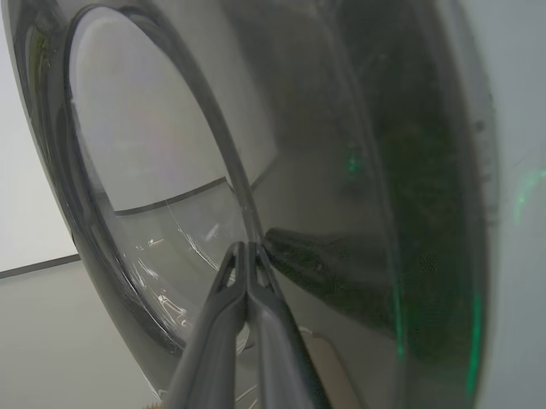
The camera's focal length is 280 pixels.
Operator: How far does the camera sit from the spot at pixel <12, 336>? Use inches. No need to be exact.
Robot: 31 inches.
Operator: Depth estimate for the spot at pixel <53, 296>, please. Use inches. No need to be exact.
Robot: 38 inches.
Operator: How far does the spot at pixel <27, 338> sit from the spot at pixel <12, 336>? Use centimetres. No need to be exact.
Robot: 7 centimetres.
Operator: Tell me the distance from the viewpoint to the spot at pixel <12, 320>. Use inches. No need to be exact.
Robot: 33 inches.
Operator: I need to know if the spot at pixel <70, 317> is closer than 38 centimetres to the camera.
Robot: No.
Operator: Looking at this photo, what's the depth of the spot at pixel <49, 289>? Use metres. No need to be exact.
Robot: 0.99 metres.
